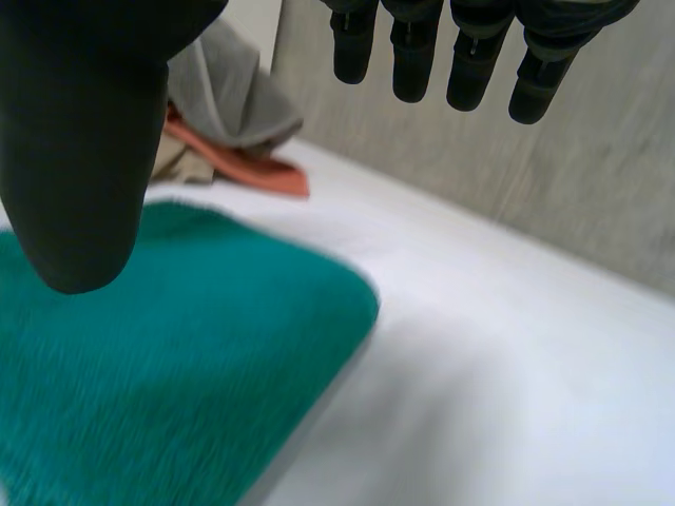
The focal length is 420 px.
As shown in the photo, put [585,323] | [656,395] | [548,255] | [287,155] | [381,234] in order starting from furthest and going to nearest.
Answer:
[287,155] → [548,255] → [381,234] → [585,323] → [656,395]

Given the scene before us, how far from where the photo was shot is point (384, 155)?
77.2 cm

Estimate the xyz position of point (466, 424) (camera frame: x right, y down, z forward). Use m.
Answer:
(0.075, 0.099, 0.233)

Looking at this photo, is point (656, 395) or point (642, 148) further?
point (642, 148)

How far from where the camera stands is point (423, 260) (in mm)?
432

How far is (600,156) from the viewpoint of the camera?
0.553 meters

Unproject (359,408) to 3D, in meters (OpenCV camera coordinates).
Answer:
(0.014, 0.086, 0.225)

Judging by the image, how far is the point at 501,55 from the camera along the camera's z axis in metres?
0.611

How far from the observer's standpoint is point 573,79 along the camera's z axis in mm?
558

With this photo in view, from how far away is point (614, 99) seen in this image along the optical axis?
0.533 meters

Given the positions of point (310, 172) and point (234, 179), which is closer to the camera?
point (234, 179)

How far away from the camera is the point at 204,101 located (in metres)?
0.461

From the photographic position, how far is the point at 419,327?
313 millimetres

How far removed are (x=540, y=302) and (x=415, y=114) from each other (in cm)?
42.3

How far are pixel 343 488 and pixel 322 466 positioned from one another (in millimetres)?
13

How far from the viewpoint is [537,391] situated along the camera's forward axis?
275 millimetres

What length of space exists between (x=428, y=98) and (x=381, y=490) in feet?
2.104

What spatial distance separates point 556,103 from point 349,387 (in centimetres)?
53.5

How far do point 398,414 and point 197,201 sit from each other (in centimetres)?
30.5

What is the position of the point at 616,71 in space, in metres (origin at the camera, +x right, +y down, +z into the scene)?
(0.362, -0.229, 0.526)

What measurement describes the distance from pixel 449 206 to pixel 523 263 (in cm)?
20.9

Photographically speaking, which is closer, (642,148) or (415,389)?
(415,389)

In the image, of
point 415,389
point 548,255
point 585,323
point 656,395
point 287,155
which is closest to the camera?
point 415,389
